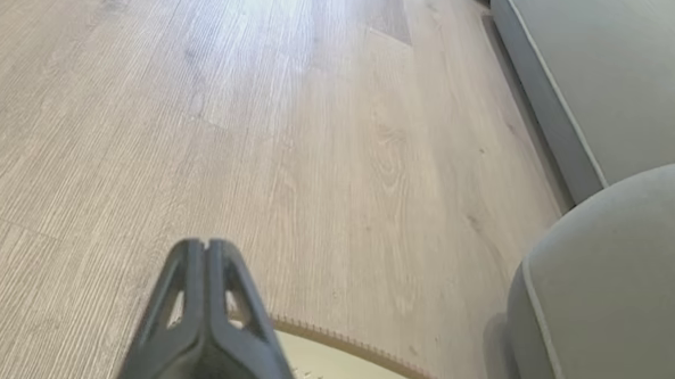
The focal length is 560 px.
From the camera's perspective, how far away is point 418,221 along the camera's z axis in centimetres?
92.3

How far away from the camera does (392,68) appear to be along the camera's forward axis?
126.5 centimetres

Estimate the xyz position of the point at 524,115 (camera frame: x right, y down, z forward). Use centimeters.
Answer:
(42.7, -17.5, 141.7)

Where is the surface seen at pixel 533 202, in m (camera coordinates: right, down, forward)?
(0.361, 0.023, 1.146)

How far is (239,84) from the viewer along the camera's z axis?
0.941 m

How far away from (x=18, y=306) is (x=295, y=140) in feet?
1.695

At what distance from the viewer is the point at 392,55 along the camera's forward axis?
1315mm

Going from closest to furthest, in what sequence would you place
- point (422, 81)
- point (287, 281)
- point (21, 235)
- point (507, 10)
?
1. point (21, 235)
2. point (287, 281)
3. point (422, 81)
4. point (507, 10)

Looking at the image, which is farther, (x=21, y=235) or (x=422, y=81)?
(x=422, y=81)

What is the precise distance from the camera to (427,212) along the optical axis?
954 millimetres

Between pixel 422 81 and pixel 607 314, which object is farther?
pixel 422 81

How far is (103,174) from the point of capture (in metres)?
0.662

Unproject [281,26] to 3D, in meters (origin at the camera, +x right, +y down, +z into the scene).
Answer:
(-0.118, -0.342, 1.160)

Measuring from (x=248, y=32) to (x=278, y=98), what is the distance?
0.196m

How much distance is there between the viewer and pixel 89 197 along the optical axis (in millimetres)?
627

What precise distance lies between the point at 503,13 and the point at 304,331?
1.396m

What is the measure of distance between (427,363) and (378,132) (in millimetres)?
461

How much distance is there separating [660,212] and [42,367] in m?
0.633

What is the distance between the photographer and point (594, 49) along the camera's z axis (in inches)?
48.74

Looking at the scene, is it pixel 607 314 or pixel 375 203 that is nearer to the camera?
pixel 607 314

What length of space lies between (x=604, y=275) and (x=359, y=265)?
0.935 feet

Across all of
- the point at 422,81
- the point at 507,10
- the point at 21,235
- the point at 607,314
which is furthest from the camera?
the point at 507,10

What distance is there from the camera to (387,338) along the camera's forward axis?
28.36 inches
